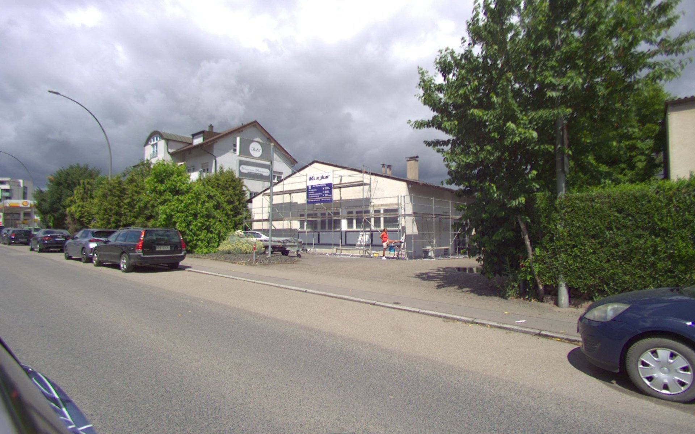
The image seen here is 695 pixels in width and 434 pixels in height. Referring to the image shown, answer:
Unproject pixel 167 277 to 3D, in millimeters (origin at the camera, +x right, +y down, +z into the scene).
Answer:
(-5291, 1831, 10972)

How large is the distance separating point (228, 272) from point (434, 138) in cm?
787

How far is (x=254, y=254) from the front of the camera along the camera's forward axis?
14629mm

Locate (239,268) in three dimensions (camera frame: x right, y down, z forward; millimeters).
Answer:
(-3802, 1901, 13350)

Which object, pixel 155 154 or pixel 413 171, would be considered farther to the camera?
pixel 155 154

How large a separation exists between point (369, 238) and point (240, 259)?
979cm

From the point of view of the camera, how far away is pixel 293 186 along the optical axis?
2772cm

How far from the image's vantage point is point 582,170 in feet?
24.7

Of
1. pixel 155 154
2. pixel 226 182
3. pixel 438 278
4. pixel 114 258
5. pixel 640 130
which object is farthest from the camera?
pixel 155 154

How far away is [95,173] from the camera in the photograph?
35.7m

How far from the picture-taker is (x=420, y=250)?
73.5ft

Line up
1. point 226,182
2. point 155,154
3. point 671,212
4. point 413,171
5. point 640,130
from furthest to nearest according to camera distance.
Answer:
point 155,154 > point 226,182 > point 413,171 > point 640,130 > point 671,212

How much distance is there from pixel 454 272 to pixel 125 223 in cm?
2190

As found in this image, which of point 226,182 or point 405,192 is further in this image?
point 226,182

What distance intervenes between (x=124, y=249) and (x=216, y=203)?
8626 mm

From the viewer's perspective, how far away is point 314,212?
85.7 feet

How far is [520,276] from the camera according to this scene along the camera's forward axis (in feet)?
26.1

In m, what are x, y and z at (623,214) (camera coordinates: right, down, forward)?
(4.88, -0.03, 6.27)

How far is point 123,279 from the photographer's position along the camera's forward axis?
406 inches

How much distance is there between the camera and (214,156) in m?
38.5

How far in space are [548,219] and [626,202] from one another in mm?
1215

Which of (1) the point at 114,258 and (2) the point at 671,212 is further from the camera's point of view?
(1) the point at 114,258

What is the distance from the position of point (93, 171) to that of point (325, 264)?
3188 cm
